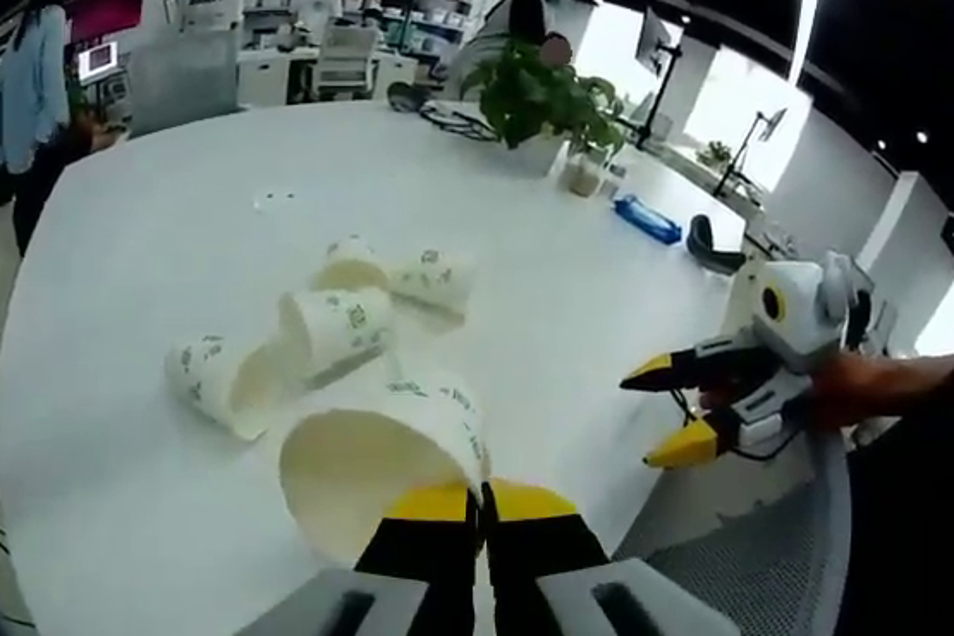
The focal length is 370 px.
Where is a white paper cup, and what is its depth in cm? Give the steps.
Pixel: (434, 277)
Opposite edges: (399, 265), (471, 289)
Size in pixels = sqrt((471 - 399)^2 + (289 - 265)^2) = 76 px
True size ≈ 7.6 cm
Distance from the camera = focal length * true size / size in pixels = 370 * 7.6 / 76 = 37.0 cm
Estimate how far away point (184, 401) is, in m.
0.23
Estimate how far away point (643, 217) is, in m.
0.76
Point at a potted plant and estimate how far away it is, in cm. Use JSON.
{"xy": [532, 97], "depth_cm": 64.8}
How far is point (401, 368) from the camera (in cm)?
32.7
